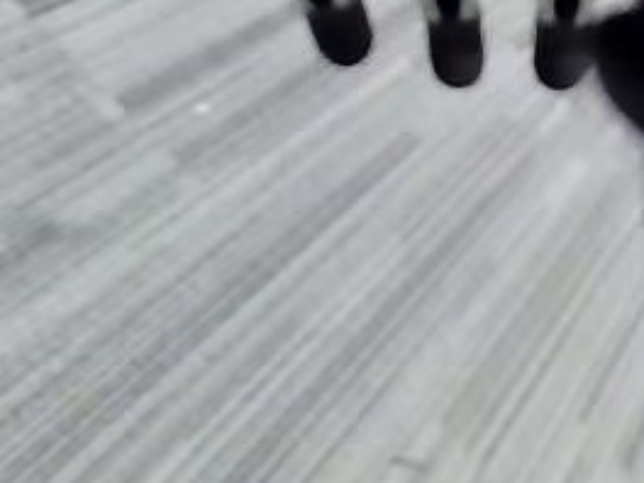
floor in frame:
Yes
